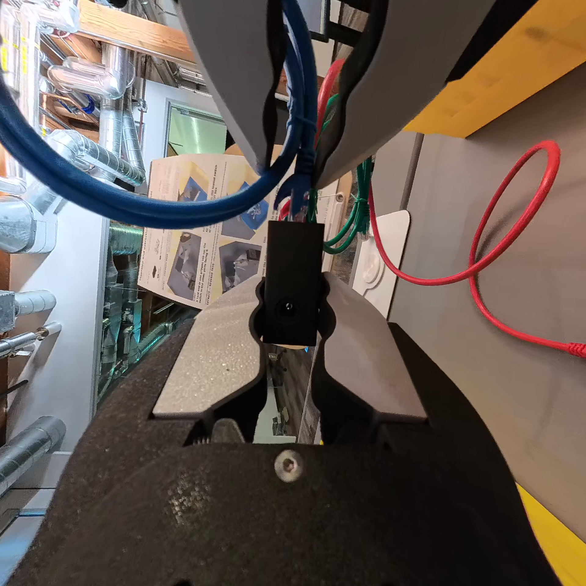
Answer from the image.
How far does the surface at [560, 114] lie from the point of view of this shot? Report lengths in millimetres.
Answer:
The depth is 234 millimetres.
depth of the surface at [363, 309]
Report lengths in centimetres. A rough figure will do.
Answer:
Its depth is about 10 centimetres.
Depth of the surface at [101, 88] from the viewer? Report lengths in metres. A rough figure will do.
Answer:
Maybe 2.42 metres.
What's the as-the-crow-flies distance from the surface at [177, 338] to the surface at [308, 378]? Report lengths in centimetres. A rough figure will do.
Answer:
Estimated: 334 centimetres.
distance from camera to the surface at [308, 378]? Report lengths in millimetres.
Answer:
That's 3224 millimetres.
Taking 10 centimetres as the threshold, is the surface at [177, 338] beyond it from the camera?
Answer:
no
